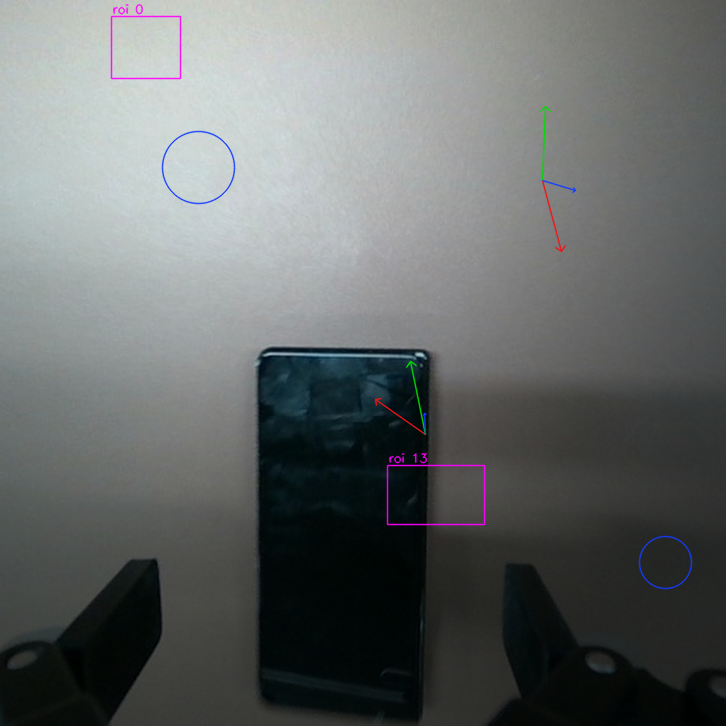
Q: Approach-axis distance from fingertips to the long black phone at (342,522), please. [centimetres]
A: ~7.7 cm.
